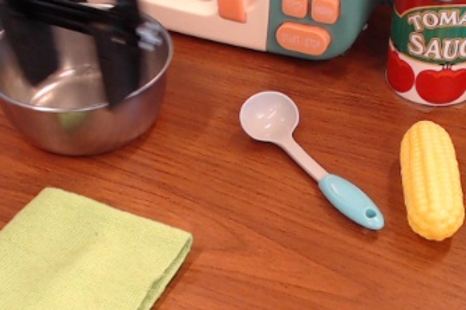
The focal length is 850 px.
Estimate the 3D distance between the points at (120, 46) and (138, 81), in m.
0.037
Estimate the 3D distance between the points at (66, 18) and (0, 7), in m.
0.038
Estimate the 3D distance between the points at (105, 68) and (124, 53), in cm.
1.3
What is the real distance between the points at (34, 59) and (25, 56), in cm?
0.7
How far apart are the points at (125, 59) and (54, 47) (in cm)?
7.4
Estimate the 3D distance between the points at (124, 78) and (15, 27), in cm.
6.5
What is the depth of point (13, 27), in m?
0.441
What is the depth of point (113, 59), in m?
0.412
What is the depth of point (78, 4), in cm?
42.9
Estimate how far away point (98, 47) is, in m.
0.413
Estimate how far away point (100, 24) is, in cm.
40.5
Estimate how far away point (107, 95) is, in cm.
43.3
